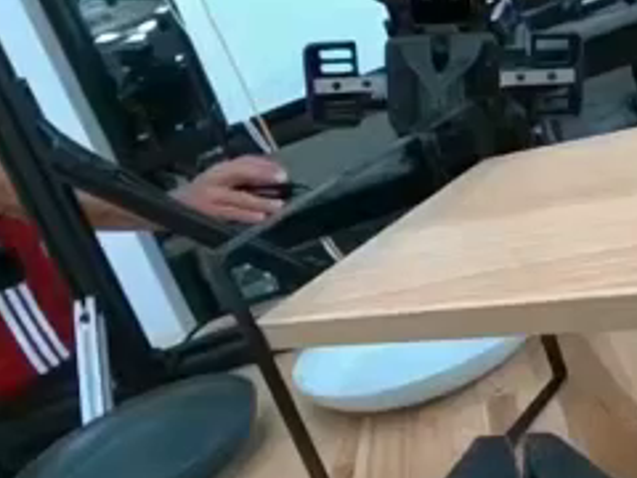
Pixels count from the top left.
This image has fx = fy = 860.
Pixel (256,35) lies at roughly 144 inches from the camera.
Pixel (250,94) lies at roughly 147 inches from the camera.
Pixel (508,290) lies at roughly 11 inches from the camera.
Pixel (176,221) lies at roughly 31 inches from the camera.
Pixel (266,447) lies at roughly 24 inches from the camera.
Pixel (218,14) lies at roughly 145 inches from the camera.
